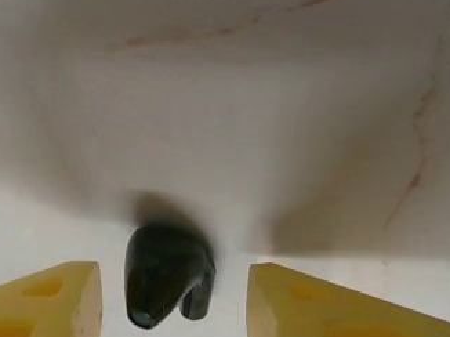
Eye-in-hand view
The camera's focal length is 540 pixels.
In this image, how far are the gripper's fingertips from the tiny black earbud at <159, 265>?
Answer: 8 millimeters
